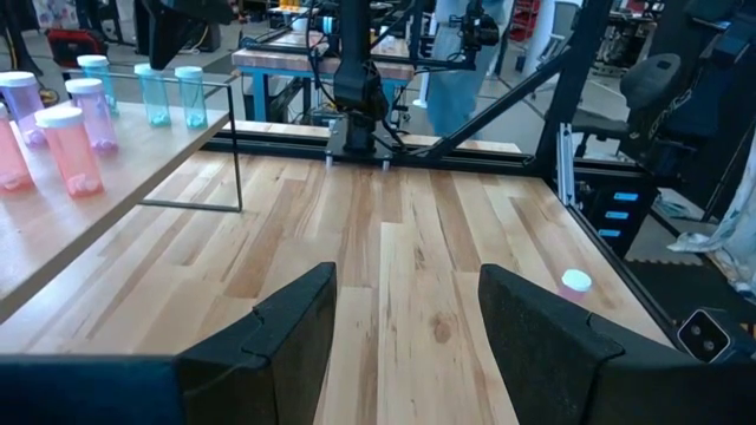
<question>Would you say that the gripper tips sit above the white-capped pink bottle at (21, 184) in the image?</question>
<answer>No.</answer>
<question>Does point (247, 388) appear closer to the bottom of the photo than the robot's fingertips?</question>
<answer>Yes.</answer>
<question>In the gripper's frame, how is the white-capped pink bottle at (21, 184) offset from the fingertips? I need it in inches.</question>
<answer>Left: 11.3 in, then down: 0.9 in, then forward: 7.3 in.</answer>
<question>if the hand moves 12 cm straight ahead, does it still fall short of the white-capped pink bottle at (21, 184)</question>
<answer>Yes.</answer>
